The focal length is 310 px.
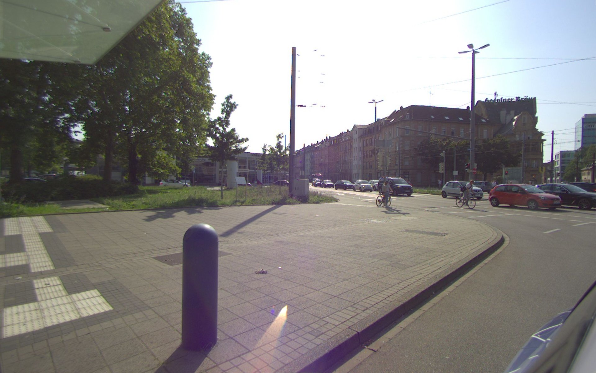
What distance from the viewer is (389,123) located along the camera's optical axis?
79.4 metres

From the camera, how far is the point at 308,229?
371 inches

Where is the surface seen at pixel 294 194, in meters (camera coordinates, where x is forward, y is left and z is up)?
(17.50, -0.02, -0.61)

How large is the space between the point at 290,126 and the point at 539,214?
1459 cm

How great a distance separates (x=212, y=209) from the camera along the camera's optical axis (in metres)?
12.8

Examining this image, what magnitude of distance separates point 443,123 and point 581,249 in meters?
75.2

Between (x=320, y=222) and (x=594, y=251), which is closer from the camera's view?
(x=594, y=251)

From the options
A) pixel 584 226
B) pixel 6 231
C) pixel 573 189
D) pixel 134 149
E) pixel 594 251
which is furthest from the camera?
pixel 134 149

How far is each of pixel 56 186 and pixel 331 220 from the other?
1839 cm

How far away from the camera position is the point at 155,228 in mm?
8594

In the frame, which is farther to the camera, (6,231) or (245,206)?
(245,206)

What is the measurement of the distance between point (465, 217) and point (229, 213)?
1012 cm

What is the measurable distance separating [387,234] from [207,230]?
16.3 ft

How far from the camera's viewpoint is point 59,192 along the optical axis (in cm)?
1917

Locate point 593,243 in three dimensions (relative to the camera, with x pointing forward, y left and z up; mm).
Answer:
(7724, -7507, -1459)

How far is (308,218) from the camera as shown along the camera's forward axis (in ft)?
38.2

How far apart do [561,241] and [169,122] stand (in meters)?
29.9

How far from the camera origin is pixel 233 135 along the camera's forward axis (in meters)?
16.5

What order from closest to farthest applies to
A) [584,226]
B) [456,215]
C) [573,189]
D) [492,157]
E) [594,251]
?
[594,251] → [584,226] → [456,215] → [573,189] → [492,157]

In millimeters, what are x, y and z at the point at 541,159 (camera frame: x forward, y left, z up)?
(77599, -62211, 5558)

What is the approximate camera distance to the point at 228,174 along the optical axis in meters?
41.0

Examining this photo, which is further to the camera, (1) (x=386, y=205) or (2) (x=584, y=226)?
(1) (x=386, y=205)

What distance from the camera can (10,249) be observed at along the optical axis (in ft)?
19.4
